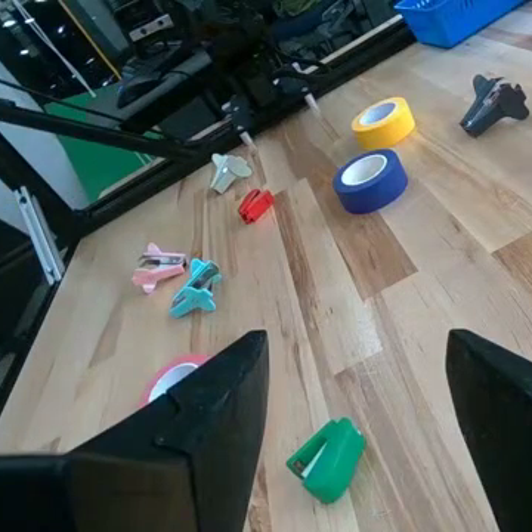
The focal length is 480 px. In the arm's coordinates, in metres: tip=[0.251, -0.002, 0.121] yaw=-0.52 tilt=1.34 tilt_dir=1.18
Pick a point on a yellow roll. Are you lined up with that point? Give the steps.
Yellow roll: at (384, 123)
Spot straight below the gripper: below the picture
Offset right in the picture ~ 0.012 m
Offset up in the picture ~ 0.387 m
Picture right, in the arm's axes = (cos(yaw), sin(yaw)) = (cos(-0.52), sin(-0.52)) = (0.868, -0.497)
Picture up, in the arm's axes = (-sin(yaw), cos(yaw)) = (0.497, 0.868)
Move = offset right * picture right + offset up * picture up = 0.012 * (0.868, -0.497) + 0.387 * (0.497, 0.868) = (0.203, 0.330) m
Goal = tip + move = (0.251, -0.002) + (0.203, 0.330) = (0.454, 0.328) m
Distance to move = sqrt(0.203**2 + 0.330**2) = 0.387 m
Lined up (within 0.02 m)? 0.387 >= 0.02, so no
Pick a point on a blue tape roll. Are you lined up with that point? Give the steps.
Blue tape roll: at (371, 179)
Spot straight below the gripper: below the picture
Offset right in the picture ~ -0.014 m
Offset up in the picture ~ 0.287 m
Picture right, in the arm's axes = (cos(yaw), sin(yaw)) = (cos(-0.52), sin(-0.52)) = (0.868, -0.497)
Picture up, in the arm's axes = (-sin(yaw), cos(yaw)) = (0.497, 0.868)
Move = offset right * picture right + offset up * picture up = -0.014 * (0.868, -0.497) + 0.287 * (0.497, 0.868) = (0.130, 0.256) m
Goal = tip + move = (0.251, -0.002) + (0.130, 0.256) = (0.381, 0.254) m
Distance to move = sqrt(0.130**2 + 0.256**2) = 0.287 m
Lined up (within 0.02 m)? 0.287 >= 0.02, so no
